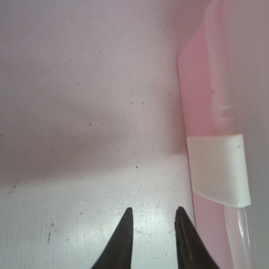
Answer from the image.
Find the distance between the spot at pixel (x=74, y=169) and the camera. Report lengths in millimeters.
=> 161 millimeters.
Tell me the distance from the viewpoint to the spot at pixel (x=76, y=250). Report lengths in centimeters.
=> 15.9 centimeters.
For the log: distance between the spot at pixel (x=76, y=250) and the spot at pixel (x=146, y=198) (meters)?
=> 0.081 meters.
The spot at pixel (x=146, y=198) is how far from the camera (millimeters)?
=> 174 millimeters.
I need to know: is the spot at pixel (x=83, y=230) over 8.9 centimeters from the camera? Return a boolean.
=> True
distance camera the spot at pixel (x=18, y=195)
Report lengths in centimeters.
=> 15.2 centimeters.
